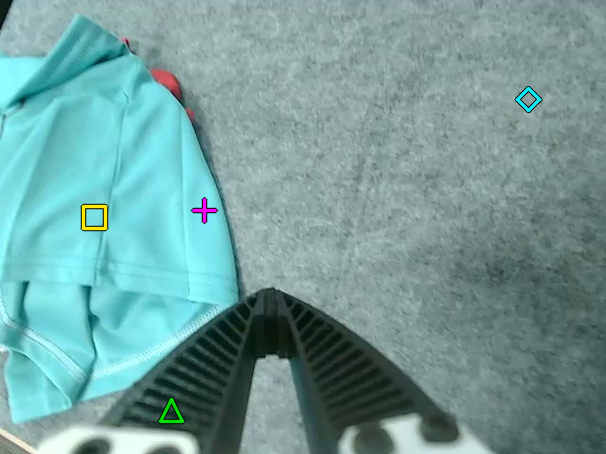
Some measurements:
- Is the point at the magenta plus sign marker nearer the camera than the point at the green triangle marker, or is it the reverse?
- The point at the green triangle marker.
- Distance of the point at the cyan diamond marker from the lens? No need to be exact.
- 25 centimeters.
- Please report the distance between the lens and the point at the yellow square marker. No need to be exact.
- 28 centimeters.
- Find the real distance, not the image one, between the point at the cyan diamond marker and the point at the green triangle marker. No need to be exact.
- 25 centimeters.
